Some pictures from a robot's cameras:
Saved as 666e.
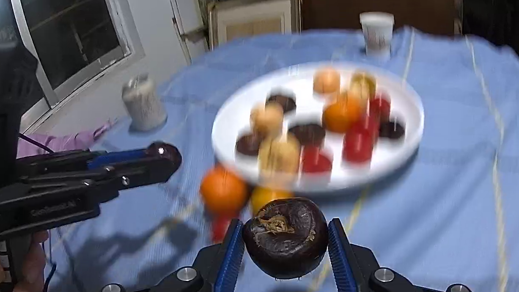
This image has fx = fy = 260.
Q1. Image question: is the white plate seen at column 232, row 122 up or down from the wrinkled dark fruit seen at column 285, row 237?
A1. Up

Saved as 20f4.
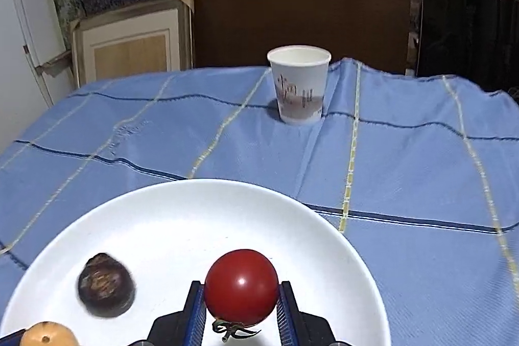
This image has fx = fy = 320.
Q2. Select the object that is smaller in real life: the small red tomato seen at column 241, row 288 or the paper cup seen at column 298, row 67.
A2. The small red tomato

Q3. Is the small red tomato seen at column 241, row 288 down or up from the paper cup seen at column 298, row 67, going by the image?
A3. Down

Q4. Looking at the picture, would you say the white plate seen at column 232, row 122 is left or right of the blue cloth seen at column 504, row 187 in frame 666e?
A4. Left

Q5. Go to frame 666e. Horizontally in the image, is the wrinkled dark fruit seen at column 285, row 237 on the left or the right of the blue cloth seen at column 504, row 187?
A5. Left

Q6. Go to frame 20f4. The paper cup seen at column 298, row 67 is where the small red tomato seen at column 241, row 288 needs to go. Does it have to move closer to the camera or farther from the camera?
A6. Farther

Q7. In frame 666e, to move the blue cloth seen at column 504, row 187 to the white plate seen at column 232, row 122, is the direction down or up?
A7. Up

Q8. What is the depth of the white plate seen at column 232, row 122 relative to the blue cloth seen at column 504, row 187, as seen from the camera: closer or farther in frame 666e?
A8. Farther

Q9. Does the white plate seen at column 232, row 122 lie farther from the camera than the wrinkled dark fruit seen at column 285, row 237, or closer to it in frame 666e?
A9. Farther

